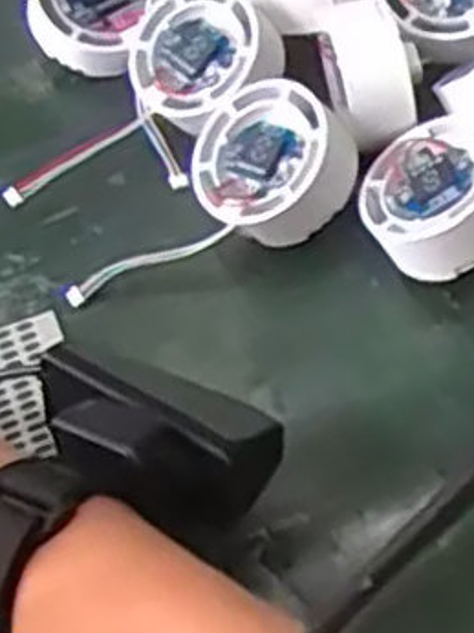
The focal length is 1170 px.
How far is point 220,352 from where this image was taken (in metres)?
0.40

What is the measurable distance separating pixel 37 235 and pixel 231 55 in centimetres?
9.8

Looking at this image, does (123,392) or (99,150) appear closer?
(123,392)

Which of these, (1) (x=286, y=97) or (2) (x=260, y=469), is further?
(1) (x=286, y=97)

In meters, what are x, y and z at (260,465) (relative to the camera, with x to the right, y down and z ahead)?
(0.007, 0.043, 0.340)

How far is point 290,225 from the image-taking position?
403 millimetres

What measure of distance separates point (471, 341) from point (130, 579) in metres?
0.16

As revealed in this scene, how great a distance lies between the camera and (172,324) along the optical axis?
0.41 meters

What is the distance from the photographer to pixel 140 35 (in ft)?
1.48

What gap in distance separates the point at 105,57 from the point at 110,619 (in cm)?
24.9

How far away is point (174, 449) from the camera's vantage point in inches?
12.80

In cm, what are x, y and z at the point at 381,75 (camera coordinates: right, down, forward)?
(5.1, -8.5, 40.8)

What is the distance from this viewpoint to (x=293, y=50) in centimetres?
45.2

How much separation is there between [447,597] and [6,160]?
0.23m

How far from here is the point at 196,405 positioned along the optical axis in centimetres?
33.7

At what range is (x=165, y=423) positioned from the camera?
0.33 metres

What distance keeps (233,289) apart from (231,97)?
71 millimetres

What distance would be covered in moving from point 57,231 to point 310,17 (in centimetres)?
12.3

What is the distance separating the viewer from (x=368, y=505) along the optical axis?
36.1 centimetres

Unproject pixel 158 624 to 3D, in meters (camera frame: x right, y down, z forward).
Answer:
(-0.017, 0.070, 0.274)
